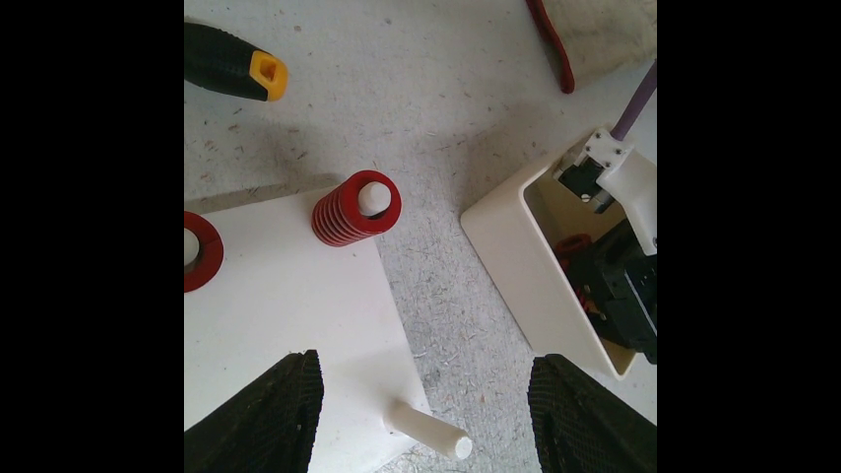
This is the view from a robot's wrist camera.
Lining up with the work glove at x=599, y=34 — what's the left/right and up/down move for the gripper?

right: 174 millimetres, up: 95 millimetres

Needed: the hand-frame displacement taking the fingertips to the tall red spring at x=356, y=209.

left: 33 millimetres, up: 10 millimetres, forward: 88 millimetres

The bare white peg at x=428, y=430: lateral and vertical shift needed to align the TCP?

left: 1 millimetre, down: 91 millimetres

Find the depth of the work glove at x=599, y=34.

395 millimetres

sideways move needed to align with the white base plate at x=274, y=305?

left: 80 millimetres

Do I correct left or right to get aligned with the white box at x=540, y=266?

right

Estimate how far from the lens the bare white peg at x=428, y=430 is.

185 millimetres

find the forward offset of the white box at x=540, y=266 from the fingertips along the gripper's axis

142 millimetres

